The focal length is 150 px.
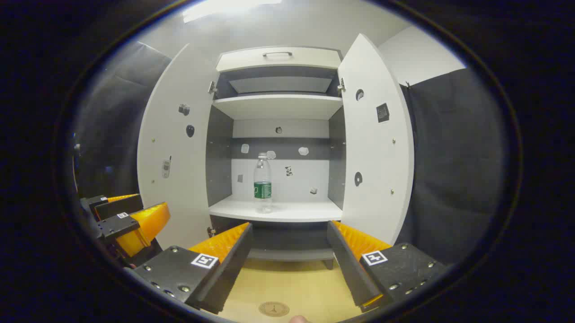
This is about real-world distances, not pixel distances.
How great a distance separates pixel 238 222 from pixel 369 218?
2.089 ft

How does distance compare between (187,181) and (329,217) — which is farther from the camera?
(329,217)

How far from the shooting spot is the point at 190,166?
345 mm

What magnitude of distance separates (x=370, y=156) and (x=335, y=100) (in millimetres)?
288

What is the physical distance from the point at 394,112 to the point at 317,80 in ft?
1.665

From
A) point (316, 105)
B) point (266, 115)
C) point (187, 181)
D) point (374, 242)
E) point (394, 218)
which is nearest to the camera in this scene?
point (374, 242)

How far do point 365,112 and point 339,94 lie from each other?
238 mm

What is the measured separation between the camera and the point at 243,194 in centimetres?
68.9

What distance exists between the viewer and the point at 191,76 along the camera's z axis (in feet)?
0.837

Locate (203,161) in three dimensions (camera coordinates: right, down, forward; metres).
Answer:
(-0.281, -0.012, 0.417)

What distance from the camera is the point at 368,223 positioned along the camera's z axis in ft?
0.900

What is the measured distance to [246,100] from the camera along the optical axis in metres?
0.461

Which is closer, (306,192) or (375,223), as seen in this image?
(375,223)

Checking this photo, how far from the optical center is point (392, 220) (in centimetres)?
18.9

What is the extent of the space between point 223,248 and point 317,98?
519 millimetres

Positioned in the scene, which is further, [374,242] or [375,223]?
[375,223]

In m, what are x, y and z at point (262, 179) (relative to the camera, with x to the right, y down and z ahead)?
(-0.090, 0.059, 0.497)

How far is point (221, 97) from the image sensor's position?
485 millimetres

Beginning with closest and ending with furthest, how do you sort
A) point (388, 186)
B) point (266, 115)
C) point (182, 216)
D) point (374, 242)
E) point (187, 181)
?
point (374, 242) → point (388, 186) → point (182, 216) → point (187, 181) → point (266, 115)

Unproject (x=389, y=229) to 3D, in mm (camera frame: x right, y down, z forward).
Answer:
(189, 136, 193)

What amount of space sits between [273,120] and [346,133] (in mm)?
397

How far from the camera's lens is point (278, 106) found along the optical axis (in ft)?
1.742

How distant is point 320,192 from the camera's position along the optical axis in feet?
2.287
